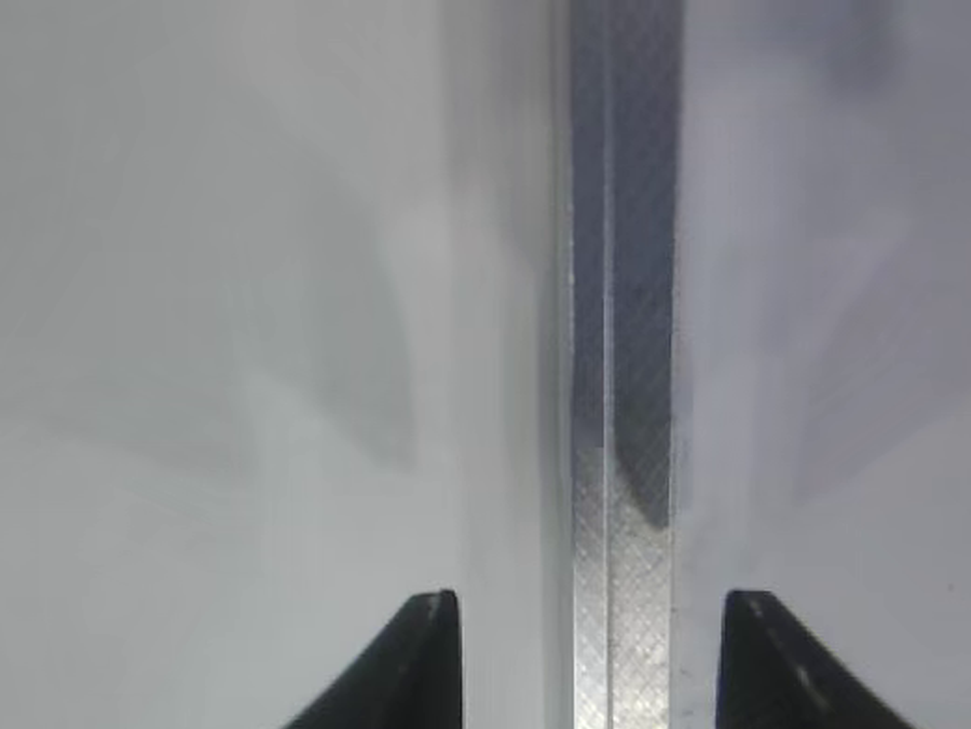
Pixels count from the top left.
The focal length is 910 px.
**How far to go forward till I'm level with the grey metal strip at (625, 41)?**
Estimated 0.040 m.

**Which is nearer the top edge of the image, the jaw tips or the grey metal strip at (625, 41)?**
The grey metal strip at (625, 41) is nearer the top of the image than the jaw tips.

